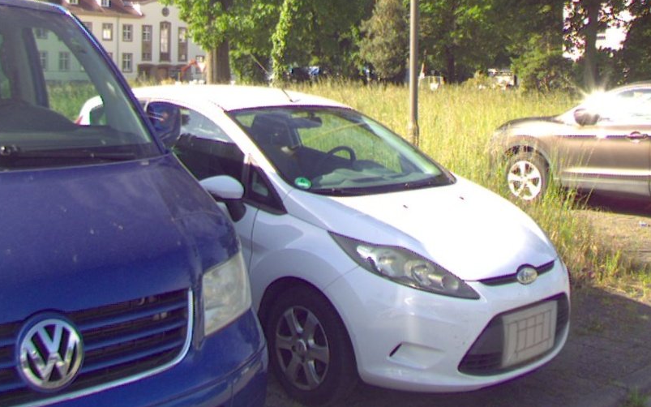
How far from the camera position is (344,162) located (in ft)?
17.8

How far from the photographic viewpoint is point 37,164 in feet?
8.49

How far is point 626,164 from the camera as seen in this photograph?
9.39 metres

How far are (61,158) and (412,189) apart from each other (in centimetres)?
223

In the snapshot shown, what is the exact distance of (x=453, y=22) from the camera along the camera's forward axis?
6402 centimetres

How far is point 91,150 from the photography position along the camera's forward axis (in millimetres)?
2803

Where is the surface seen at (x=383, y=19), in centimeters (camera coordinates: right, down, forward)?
(220, -682, 3044)

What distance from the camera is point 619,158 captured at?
30.9 feet

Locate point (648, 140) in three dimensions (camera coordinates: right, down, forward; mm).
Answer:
(3593, -698, 9170)

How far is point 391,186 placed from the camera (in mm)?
4498

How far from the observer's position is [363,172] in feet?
15.3

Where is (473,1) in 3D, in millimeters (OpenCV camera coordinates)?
(12024, -15804, 64602)

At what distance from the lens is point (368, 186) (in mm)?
4272
